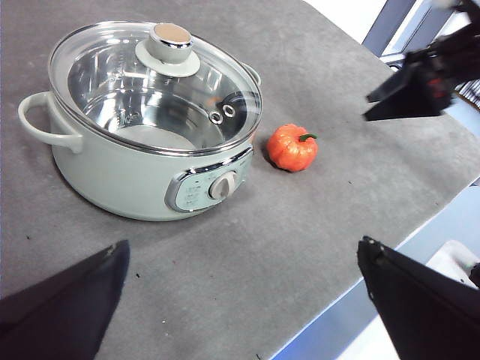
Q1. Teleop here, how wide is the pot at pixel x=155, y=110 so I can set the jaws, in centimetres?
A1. Approximately 24.8 centimetres.

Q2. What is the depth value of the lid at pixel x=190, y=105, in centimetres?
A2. Its depth is about 50.0 centimetres.

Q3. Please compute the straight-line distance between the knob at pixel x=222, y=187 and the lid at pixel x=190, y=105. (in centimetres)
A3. The distance is about 17.2 centimetres.

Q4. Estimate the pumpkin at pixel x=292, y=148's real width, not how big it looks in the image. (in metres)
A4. It's about 0.079 metres across.

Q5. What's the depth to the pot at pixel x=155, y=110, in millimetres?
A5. Around 501 millimetres.

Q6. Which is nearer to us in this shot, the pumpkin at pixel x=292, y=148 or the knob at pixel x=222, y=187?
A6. The knob sits closer.

